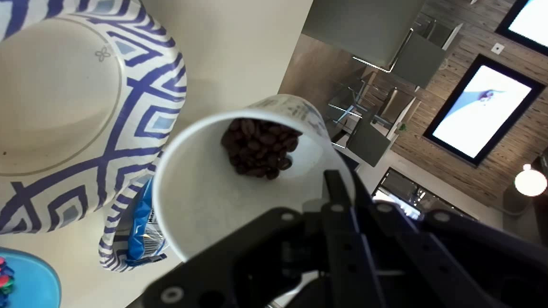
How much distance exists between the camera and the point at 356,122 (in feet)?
12.588

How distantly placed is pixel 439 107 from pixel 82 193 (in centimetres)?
417.6

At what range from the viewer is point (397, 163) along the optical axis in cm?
438.0

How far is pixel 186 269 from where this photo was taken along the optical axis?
0.093 m

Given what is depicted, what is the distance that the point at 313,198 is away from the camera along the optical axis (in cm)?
22.2

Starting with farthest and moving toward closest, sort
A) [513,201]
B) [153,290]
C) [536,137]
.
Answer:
[513,201], [536,137], [153,290]

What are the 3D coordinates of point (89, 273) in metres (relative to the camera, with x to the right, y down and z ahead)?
(-0.182, 0.119, 0.345)

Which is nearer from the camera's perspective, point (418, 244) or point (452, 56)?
point (418, 244)

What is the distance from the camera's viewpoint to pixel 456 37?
350.9cm

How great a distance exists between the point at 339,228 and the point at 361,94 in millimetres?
3998

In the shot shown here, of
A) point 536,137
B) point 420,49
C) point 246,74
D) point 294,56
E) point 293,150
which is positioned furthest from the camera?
point 536,137

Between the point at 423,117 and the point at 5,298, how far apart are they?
427.7cm

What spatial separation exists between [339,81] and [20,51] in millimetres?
3261

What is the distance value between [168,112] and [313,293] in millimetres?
192

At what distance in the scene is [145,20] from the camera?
185 millimetres

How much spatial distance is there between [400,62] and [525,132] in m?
1.622

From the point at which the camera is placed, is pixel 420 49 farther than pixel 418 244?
Yes

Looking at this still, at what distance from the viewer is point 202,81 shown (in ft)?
1.056

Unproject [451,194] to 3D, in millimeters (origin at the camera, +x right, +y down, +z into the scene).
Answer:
(2084, 477, 4104)

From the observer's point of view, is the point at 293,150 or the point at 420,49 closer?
the point at 293,150

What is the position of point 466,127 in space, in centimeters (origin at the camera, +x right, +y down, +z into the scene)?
(210.6, -29.2, 382.5)

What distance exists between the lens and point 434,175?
13.915 feet

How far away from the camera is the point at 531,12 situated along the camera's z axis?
315.1cm
